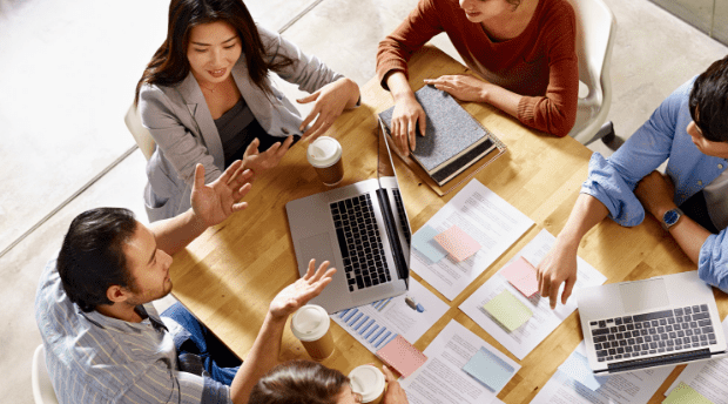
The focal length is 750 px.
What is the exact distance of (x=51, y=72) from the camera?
3.30 m

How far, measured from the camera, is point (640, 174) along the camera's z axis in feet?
6.24

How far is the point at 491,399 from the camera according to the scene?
171 cm

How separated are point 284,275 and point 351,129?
19.7 inches

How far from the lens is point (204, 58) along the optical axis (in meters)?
2.15

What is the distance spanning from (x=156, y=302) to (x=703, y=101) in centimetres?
216

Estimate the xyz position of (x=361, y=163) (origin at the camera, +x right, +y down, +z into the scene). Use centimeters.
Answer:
(-1, -11, 216)

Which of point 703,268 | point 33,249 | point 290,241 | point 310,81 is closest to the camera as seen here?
point 703,268

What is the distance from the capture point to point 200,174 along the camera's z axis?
203cm

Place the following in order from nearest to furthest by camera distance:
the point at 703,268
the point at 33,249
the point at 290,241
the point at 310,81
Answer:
the point at 703,268
the point at 290,241
the point at 310,81
the point at 33,249

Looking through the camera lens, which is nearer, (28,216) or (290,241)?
(290,241)

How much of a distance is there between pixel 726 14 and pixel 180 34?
7.87 ft

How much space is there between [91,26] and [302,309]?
2.12 meters

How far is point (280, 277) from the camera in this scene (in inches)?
78.4

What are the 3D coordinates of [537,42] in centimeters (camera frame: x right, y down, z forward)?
(51, -47, 222)

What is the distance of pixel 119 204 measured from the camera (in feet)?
10.8

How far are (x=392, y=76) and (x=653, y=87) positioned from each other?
4.90 ft

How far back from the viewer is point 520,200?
1998 mm

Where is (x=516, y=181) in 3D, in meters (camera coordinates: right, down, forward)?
(0.41, -0.06, 2.03)

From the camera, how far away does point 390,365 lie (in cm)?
179

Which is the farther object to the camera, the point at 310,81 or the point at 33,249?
the point at 33,249

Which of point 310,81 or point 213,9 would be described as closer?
point 213,9

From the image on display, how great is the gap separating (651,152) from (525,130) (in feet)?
1.20
